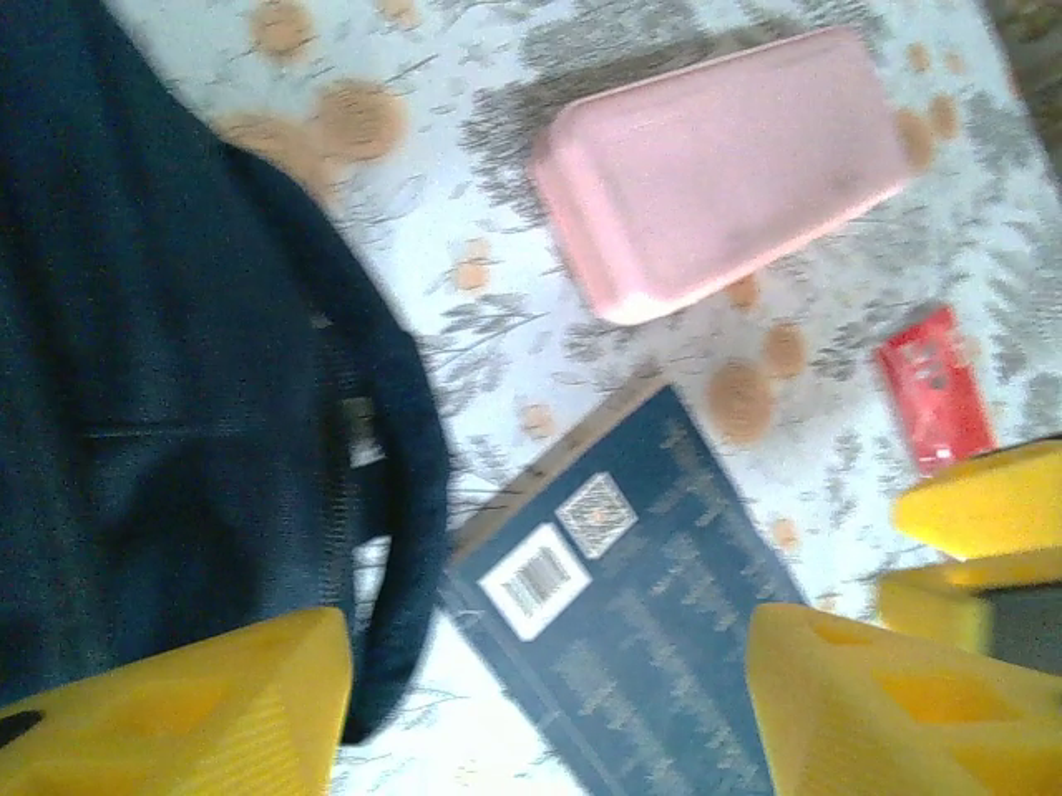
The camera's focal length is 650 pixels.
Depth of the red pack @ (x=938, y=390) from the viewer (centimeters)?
36.3 cm
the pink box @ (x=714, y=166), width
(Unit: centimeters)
9.0 cm
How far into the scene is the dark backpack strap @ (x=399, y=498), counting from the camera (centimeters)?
16.6 cm
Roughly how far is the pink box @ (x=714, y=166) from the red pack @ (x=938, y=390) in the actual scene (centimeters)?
20.2 cm
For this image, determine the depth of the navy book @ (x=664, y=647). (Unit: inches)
10.2 in
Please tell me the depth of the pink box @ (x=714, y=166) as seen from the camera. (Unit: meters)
0.268 m
